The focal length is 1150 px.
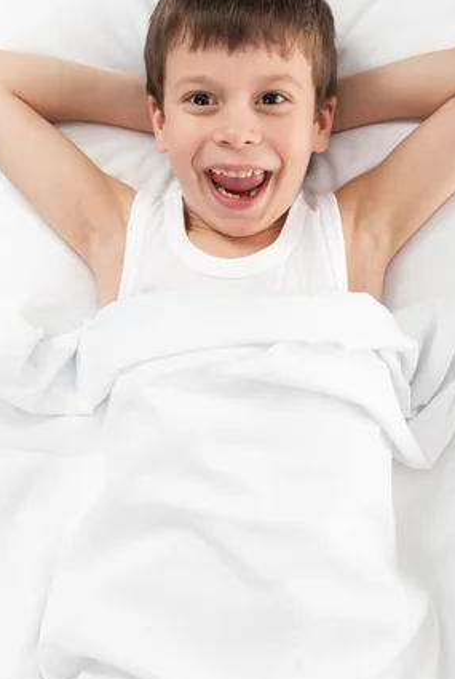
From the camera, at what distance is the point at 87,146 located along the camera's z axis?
1.37 meters

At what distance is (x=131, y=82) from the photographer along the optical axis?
1.35 m

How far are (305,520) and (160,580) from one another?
0.14m

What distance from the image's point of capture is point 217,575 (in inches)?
39.2

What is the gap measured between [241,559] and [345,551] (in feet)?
0.30

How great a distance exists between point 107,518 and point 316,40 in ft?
1.87

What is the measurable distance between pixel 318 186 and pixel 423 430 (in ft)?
1.14

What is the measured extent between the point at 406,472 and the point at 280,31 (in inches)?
18.7

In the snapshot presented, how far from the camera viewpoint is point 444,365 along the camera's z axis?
3.90 ft

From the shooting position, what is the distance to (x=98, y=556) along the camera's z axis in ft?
3.40

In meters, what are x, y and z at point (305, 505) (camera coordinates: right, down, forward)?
(0.07, 0.15, 1.02)

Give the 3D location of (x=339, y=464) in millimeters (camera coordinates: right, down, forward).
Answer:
(101, 113, 1043)

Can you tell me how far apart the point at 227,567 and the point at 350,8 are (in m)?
0.73

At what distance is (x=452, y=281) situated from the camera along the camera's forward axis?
1.25m

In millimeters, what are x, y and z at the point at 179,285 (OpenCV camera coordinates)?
(-52, -59, 1246)

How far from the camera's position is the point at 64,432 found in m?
1.18

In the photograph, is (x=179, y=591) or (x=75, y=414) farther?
(x=75, y=414)

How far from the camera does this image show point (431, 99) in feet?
4.29

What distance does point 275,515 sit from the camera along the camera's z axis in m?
1.01

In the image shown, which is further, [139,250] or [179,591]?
[139,250]

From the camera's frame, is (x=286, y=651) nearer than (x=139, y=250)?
Yes
